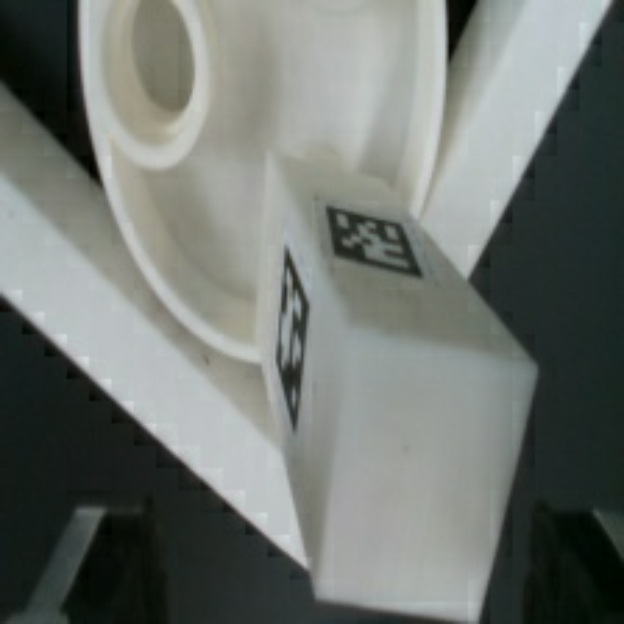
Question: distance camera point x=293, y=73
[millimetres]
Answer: 148 mm or so.

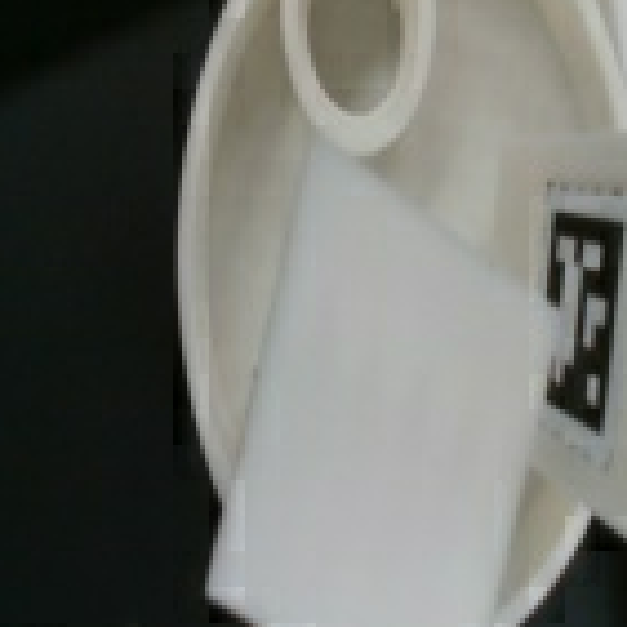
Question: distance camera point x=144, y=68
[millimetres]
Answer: 178 mm or so.

